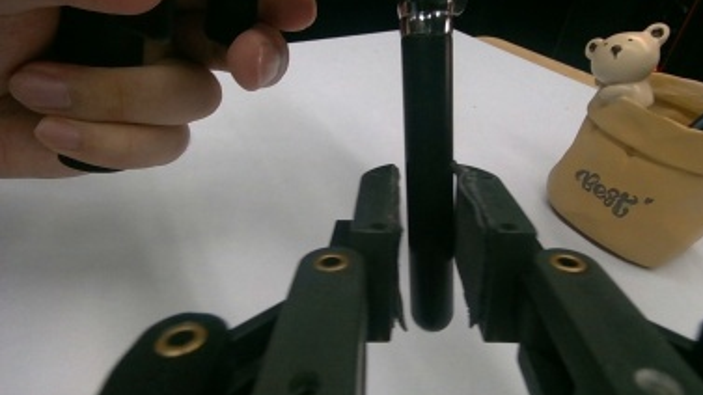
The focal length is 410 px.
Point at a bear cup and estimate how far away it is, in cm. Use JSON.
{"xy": [653, 192], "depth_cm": 18.4}
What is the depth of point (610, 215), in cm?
20.1
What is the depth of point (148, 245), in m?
0.191
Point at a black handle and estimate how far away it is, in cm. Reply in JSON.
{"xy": [427, 155], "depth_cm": 8.6}
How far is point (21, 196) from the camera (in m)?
0.208
